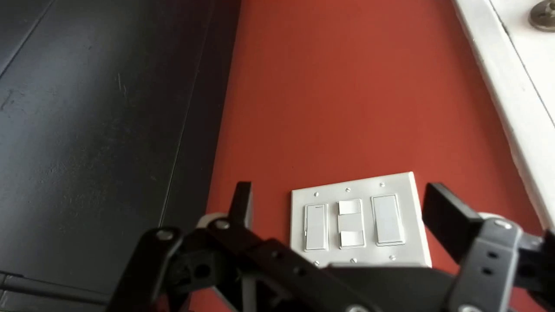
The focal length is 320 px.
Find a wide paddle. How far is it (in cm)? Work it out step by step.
Position in the image: (387, 220)
Edges: (384, 195), (391, 243)
Size in pixels = √((391 - 384)² + (243 - 195)²) = 49 px
Real size ≈ 6.0 cm
Depth = focal length × real size / size in pixels = 320 × 6.0 / 49 = 39.2 cm
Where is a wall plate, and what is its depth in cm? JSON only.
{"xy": [365, 188], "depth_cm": 42.1}
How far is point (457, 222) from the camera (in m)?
0.131
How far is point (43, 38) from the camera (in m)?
0.296
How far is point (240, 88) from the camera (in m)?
0.608
